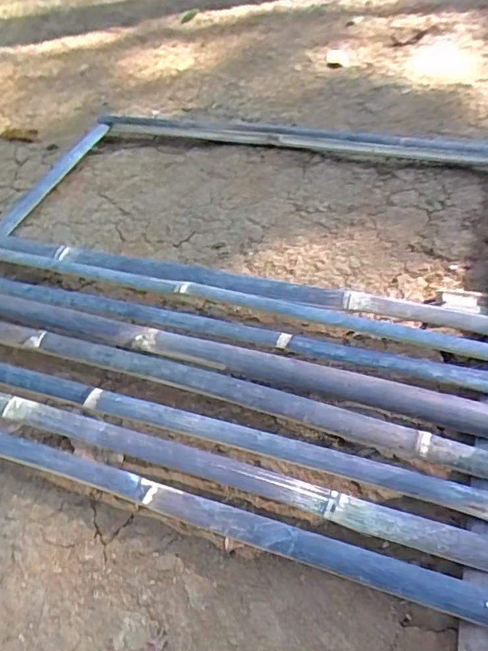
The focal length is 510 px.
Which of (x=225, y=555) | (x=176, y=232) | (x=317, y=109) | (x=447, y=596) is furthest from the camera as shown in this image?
(x=317, y=109)

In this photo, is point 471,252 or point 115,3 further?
point 115,3

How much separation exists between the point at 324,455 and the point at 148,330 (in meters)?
0.304

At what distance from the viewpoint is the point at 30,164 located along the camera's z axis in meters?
1.213

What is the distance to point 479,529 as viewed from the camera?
52.9cm

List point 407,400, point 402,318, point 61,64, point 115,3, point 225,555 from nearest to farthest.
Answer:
point 225,555 < point 407,400 < point 402,318 < point 61,64 < point 115,3

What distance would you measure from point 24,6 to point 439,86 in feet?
5.810

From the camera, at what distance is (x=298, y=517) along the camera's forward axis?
563 mm

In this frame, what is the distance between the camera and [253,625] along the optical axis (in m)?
0.483

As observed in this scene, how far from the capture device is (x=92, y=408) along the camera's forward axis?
63.4 centimetres

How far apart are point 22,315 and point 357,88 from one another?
1.010 meters

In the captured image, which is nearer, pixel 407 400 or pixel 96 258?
pixel 407 400

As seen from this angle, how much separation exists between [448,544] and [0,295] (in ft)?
2.352

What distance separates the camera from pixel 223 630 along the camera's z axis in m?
0.479

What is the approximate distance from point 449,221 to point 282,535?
66.1cm

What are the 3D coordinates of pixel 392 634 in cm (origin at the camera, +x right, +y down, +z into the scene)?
(14.1, 29.5, 48.0)

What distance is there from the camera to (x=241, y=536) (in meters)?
0.513

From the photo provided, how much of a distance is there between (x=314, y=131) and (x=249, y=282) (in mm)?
512

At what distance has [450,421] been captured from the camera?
0.610m

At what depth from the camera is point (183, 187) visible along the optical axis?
42.27 inches

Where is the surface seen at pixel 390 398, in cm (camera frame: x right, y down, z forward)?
(17.2, 9.0, 63.2)

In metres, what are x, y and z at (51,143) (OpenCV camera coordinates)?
(-0.482, -0.448, 1.287)

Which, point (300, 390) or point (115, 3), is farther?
point (115, 3)
